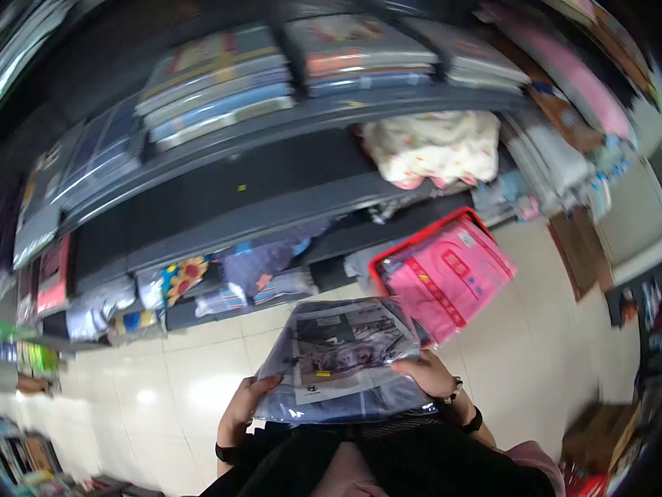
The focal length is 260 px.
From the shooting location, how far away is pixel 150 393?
46.62 inches

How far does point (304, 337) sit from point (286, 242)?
41.8 centimetres

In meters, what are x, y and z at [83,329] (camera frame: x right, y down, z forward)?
(-1.112, 0.376, 0.693)

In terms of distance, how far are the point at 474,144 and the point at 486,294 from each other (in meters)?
0.440

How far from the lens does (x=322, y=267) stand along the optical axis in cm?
121.6

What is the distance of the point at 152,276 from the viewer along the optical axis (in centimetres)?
81.6

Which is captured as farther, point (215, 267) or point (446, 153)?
point (215, 267)

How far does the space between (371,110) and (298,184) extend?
0.373 m

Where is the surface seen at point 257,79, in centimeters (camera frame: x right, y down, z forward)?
(-10.7, -25.7, 31.2)

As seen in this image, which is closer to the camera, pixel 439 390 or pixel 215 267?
pixel 439 390

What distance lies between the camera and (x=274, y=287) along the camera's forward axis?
117.9 centimetres

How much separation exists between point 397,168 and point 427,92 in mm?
245

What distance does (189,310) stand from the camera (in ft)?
3.766

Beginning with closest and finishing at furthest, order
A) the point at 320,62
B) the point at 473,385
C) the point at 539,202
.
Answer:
the point at 320,62 → the point at 539,202 → the point at 473,385

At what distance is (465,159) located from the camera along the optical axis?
63.3 cm

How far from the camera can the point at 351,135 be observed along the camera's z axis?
2.564 feet

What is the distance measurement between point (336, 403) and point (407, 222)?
0.889 metres

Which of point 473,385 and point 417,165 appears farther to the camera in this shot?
point 473,385

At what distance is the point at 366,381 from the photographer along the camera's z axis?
0.329 metres

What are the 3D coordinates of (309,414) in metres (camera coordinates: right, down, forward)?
(-0.025, 0.229, 0.298)

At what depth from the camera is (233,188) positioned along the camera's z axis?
0.690 metres

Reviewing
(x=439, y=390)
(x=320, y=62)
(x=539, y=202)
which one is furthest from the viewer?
(x=539, y=202)

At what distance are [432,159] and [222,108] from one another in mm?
532
